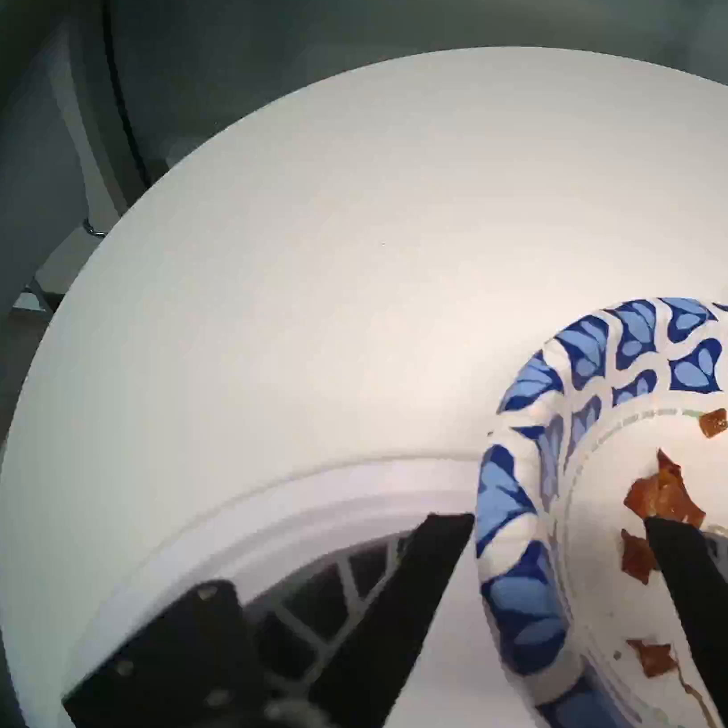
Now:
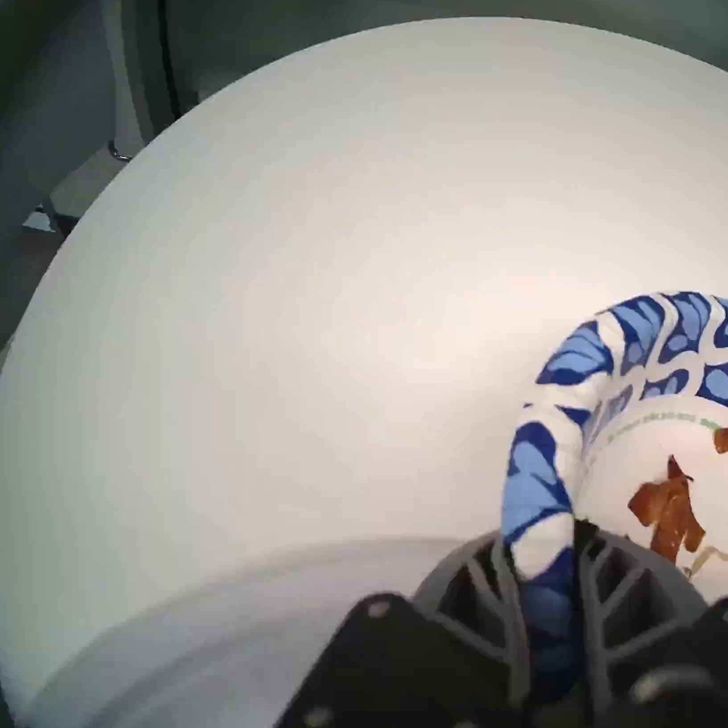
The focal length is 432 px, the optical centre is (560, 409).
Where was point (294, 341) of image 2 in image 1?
[268, 413]
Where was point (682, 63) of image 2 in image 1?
[629, 68]
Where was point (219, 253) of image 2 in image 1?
[192, 337]
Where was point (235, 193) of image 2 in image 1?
[201, 275]
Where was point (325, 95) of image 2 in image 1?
[277, 163]
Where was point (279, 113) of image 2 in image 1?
[235, 188]
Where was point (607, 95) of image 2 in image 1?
[554, 116]
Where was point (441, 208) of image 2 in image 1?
[396, 261]
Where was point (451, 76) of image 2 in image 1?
[397, 124]
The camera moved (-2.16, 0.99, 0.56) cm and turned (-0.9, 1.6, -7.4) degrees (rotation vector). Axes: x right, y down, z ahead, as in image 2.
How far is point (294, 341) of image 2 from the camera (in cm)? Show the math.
Match in image 1: (268, 413)
Lens distortion: too large to triangulate
Depth by eye ≈ 16.2 cm
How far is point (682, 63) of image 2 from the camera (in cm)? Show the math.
Match in image 1: (629, 68)
Lens distortion: too large to triangulate
Depth by eye ≈ 41.6 cm
